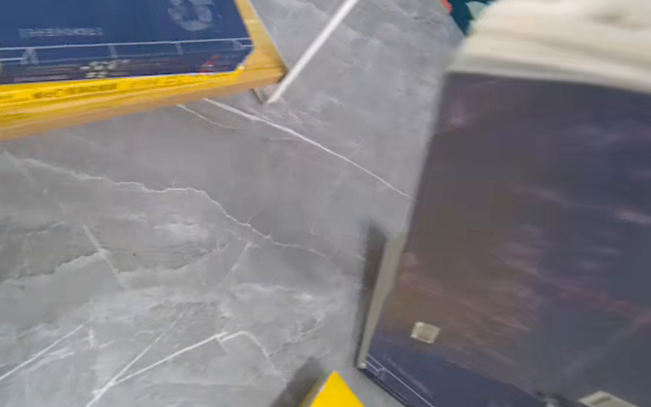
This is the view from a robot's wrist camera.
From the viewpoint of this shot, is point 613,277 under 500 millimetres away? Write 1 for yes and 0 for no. 1
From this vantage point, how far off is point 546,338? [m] 0.235
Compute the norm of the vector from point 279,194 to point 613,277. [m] 0.266
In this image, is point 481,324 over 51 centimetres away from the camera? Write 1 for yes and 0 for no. 0
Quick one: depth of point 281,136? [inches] 18.0
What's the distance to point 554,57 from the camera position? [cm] 13.6
